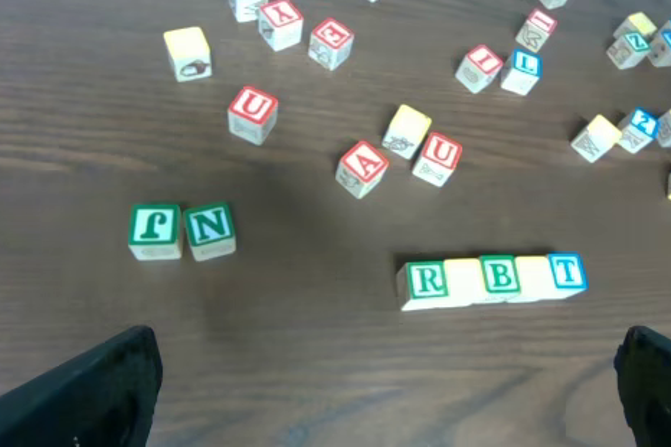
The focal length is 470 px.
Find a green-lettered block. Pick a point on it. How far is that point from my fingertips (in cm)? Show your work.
Where the fingertips would meet: pixel (380, 353), depth: about 9.5 cm
Green-lettered block: pixel (210, 224), depth: about 32.3 cm
Ahead = object depth - fingertip depth = 32.3 - 9.5 = 22.8 cm
Right of the fingertips: about -11.9 cm
Down from the fingertips: about -0.9 cm
Distance = sqrt(ahead^2 + right^2 + down^2) = sqrt(22.8^2 + (-11.9)^2 + (-0.9)^2) = 25.7 cm
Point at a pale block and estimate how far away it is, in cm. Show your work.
Pixel: (408, 127)
Edges: (396, 152), (417, 111)
Apparent size = sqrt((417 - 396)^2 + (152 - 111)^2) = 46 px
True size: about 4.0 cm
Depth = focal length * true size / apparent size = 470 * 4.0 / 46 = 40.9 cm
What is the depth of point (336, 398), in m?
0.32
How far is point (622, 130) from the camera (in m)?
0.48
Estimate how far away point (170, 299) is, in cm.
32.3
